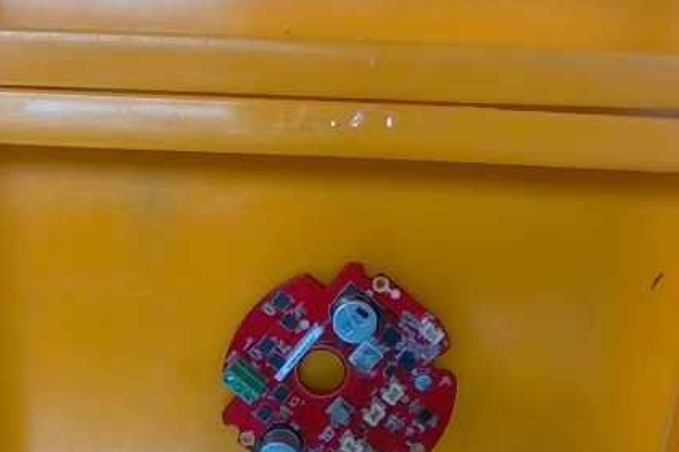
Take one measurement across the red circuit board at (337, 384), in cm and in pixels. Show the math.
True size ~ 7.2 cm
Opposite edges: (298, 434), (409, 296)
Size in the image = sqrt((409 - 298)**2 + (434 - 296)**2) = 177 px
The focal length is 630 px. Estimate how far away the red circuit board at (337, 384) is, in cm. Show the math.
Distance from the camera = focal length * true size / size in the image = 630 * 7.2 / 177 = 25.6 cm
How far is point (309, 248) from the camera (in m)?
0.25
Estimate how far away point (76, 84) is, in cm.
17.1
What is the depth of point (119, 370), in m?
0.26
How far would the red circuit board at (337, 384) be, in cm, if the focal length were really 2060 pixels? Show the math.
Distance from the camera = focal length * true size / size in the image = 2060 * 7.2 / 177 = 83.8 cm
